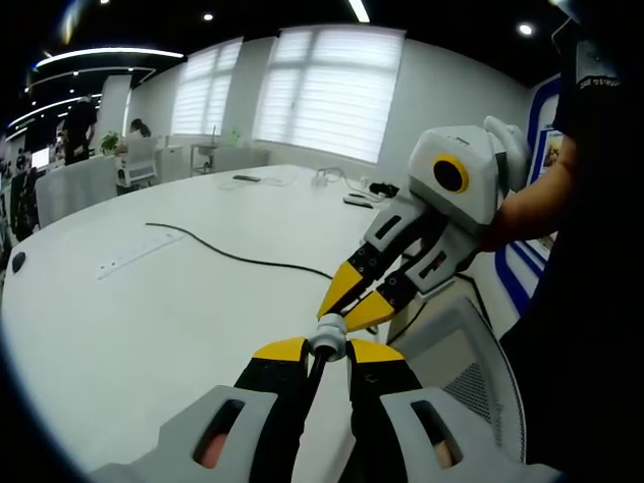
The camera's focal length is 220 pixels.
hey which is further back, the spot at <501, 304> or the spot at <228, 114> the spot at <228, 114>
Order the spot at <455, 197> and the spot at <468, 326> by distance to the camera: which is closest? the spot at <455, 197>
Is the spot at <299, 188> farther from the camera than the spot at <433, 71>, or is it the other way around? the spot at <433, 71>
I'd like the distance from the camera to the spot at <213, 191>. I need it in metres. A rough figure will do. approx. 0.9 metres
